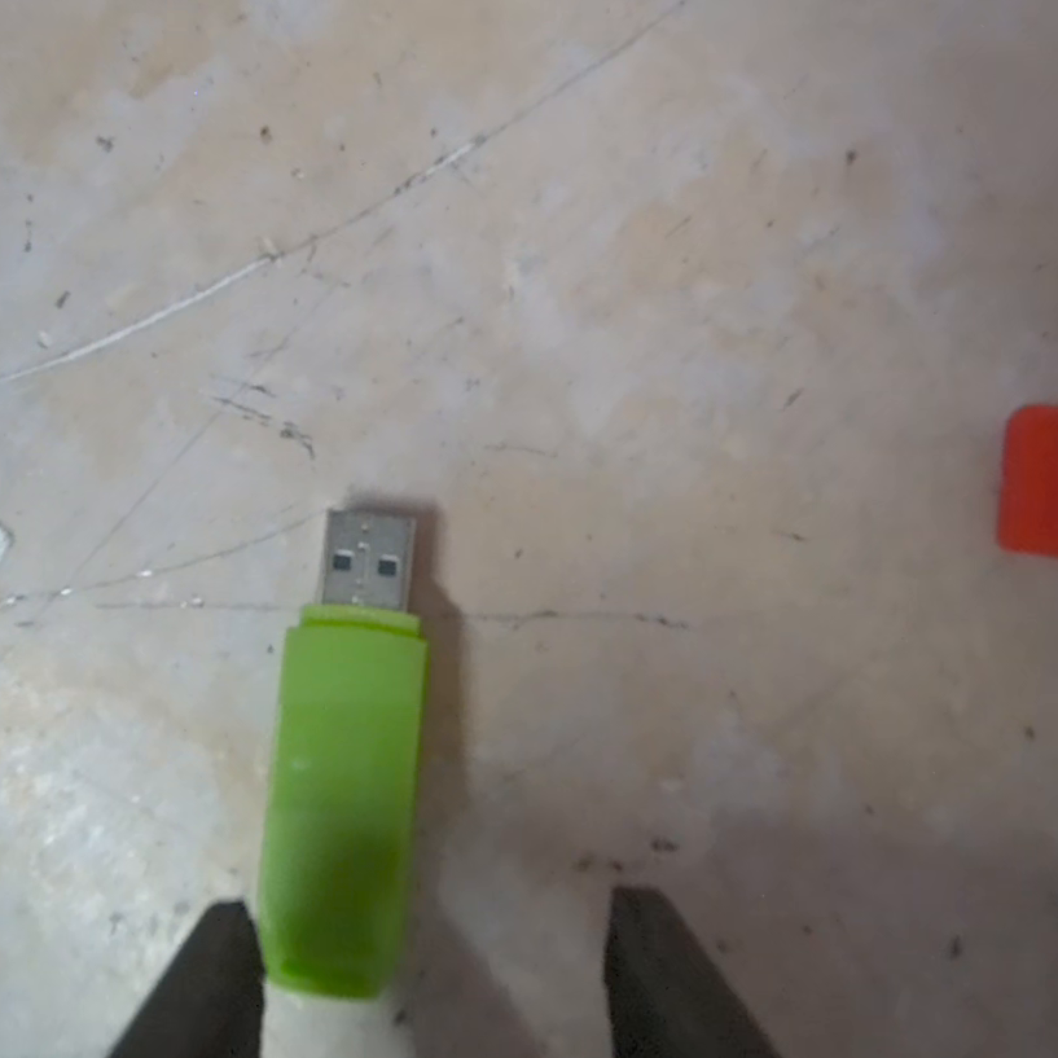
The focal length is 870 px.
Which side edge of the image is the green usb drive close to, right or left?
Left.
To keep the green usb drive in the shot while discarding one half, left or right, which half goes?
Right.
